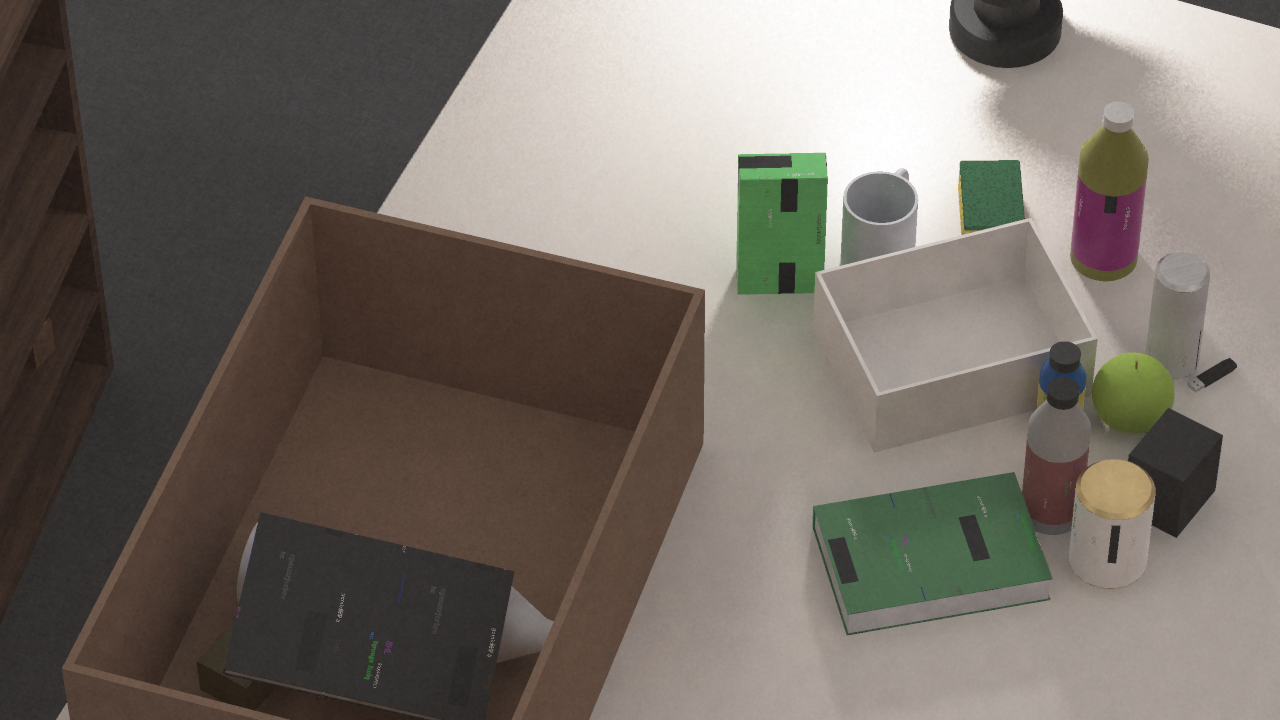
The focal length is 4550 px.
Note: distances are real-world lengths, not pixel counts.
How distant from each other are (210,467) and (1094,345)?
0.867 meters

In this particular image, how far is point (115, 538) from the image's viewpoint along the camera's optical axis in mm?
5263

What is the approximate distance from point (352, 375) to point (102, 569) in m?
0.848

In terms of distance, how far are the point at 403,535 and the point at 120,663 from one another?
0.364m

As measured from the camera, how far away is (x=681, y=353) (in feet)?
13.872

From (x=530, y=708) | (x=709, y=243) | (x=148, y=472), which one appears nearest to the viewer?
(x=530, y=708)

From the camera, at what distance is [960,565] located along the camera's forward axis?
4285mm

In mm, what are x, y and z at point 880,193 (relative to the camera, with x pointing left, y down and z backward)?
(-241, -167, -4564)

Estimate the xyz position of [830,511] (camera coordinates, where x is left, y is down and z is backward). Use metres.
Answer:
(-0.181, 0.144, -4.330)

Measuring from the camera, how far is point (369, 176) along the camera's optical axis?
565.2cm

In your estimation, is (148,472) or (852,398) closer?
(852,398)

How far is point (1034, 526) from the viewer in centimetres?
435.1

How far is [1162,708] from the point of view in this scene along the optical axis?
421.1 centimetres

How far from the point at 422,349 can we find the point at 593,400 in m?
0.176

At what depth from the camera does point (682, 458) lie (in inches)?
171.11

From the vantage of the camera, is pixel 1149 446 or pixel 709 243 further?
pixel 709 243

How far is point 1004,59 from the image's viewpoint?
476.2cm

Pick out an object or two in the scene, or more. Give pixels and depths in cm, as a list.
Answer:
- box (1179, 468): 429.7 cm
- can (1111, 523): 423.0 cm
